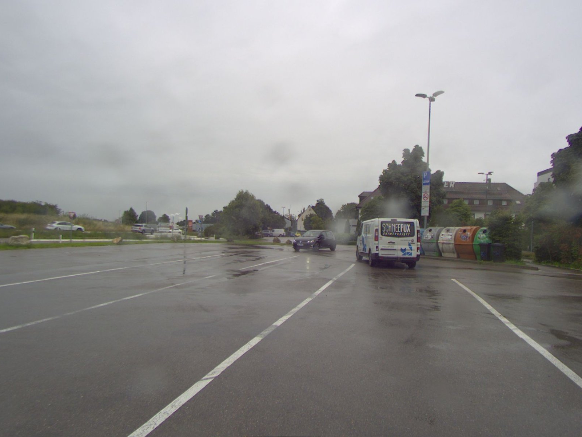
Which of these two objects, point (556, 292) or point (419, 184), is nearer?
point (556, 292)

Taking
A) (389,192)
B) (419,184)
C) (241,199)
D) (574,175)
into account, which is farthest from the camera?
(241,199)

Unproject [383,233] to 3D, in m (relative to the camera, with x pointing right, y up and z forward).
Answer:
(3.64, -0.57, 14.14)

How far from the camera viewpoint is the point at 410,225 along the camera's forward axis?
46.1 feet

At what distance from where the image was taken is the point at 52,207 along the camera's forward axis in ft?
221

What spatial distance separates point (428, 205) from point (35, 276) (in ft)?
78.6

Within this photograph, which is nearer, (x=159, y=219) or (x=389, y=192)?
(x=389, y=192)

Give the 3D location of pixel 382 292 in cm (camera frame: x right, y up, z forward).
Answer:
(354, -277, 1394)

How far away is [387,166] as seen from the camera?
27.9m

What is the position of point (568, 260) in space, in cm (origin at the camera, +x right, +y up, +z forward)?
(1359, -199, 1770)

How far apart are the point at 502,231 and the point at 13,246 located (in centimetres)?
2373

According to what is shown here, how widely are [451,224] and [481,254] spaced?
322 centimetres

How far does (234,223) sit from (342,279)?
29.5 m

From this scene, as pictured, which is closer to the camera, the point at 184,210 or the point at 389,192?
the point at 389,192

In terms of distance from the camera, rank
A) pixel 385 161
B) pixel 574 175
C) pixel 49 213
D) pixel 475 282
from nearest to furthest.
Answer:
pixel 475 282 < pixel 574 175 < pixel 385 161 < pixel 49 213

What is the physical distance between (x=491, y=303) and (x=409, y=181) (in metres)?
10.4

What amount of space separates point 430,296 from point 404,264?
35.7 feet

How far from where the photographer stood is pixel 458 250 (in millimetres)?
19983

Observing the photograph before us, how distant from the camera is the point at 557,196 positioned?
761 inches

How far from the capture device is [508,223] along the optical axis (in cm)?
1777

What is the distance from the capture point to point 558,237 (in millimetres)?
21500

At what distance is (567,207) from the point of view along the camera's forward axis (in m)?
18.6

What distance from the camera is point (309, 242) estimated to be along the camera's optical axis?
24486 millimetres
